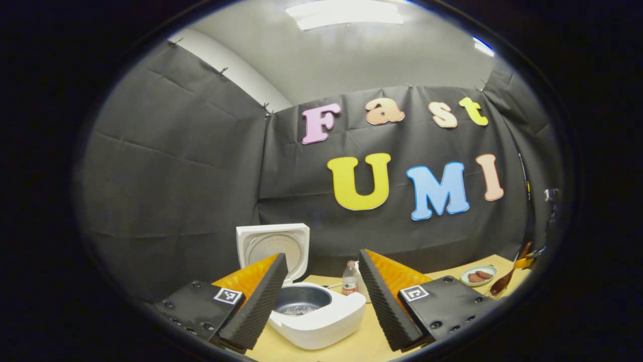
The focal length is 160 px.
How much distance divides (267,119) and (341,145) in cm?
79.9

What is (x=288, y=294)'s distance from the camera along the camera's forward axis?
17.13 inches

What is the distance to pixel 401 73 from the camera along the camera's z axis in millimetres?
1792

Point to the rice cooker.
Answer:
(306, 306)

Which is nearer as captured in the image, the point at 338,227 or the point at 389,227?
the point at 389,227

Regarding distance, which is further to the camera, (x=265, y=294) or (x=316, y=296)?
(x=316, y=296)

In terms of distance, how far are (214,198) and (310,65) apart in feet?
8.986

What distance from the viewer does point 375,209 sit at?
781mm

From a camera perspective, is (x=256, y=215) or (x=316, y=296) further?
(x=256, y=215)

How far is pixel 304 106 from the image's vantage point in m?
1.187

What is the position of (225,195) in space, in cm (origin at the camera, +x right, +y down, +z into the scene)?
(-56.3, 8.8, 81.0)

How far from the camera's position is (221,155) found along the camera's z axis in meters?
0.812

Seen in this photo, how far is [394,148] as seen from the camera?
2.708ft

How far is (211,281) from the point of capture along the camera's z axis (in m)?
0.536

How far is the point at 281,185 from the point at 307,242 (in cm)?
58.3

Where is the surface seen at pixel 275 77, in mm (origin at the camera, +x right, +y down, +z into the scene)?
(-907, -2281, 2343)

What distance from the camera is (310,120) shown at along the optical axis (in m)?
1.104

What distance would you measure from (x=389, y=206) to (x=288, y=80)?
3067 mm
